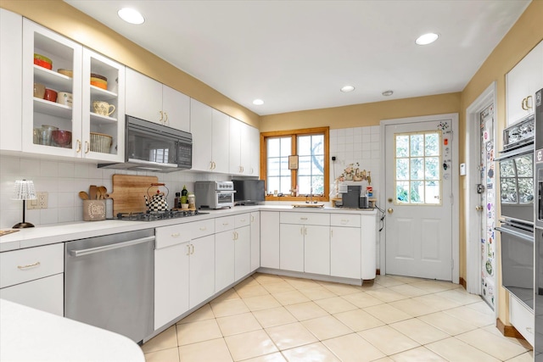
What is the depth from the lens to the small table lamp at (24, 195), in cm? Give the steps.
Opposite edges: (25, 179), (23, 228)
Physical span parallel to the image plane ≈ 30.9 cm
Apparent span = √((25 − 23)² + (228 − 179)²) = 49 px
Focal length ≈ 270 px
Distance = focal length × physical span ÷ apparent span = 270 × 30.9 ÷ 49 = 170.3 cm
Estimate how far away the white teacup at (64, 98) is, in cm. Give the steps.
Opposite edges: (56, 99), (73, 99)
Physical span parallel to the image plane ≈ 11.2 cm
Apparent span = 73 − 56 = 17 px
Distance = focal length × physical span ÷ apparent span = 270 × 11.2 ÷ 17 = 177.9 cm
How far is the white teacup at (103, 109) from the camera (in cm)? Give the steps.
Opposite edges: (91, 105), (115, 110)
Physical span parallel to the image plane ≈ 18.4 cm
Apparent span = √((115 − 91)² + (110 − 105)²) = 25 px
Distance = focal length × physical span ÷ apparent span = 270 × 18.4 ÷ 25 = 198.7 cm
